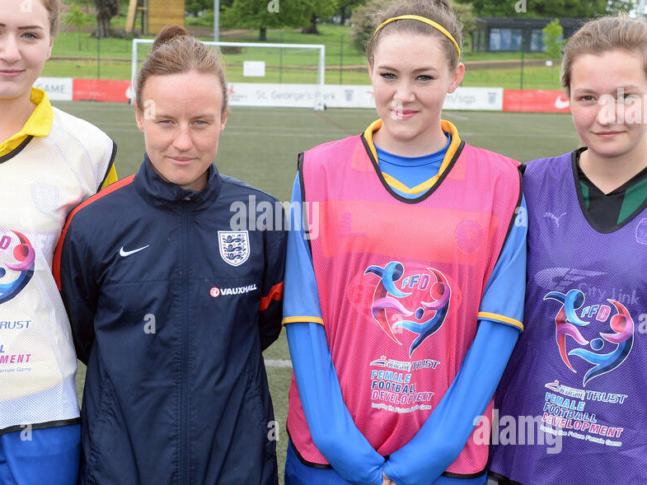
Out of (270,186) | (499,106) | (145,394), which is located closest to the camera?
(145,394)

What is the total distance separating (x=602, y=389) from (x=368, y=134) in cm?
92

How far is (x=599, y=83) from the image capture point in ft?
7.36

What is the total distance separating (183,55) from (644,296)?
1.32 m

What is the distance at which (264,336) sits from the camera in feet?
8.07

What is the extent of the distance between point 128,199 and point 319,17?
207 feet

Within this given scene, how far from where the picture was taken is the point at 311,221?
2302 mm

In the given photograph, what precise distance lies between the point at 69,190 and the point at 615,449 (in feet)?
5.19

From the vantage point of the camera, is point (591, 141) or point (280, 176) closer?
point (591, 141)

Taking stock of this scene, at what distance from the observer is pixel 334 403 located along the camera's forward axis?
2.21 m

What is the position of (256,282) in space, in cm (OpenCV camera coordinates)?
(-18, 11, 228)

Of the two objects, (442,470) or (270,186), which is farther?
(270,186)

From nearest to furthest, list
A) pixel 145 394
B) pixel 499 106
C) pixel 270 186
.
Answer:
pixel 145 394
pixel 270 186
pixel 499 106

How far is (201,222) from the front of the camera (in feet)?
7.34

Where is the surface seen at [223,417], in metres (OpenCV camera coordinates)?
(-0.26, 0.45, 2.17)

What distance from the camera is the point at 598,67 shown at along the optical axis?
224cm

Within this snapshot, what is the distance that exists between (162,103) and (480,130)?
1904 centimetres

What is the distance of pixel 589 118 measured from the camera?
2.25 meters

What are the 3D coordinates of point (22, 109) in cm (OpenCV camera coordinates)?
(-81, -36, 224)

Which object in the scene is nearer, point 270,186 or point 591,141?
point 591,141

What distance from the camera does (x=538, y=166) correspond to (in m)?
2.41

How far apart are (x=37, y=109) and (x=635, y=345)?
169cm

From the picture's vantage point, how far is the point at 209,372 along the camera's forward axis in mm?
2155
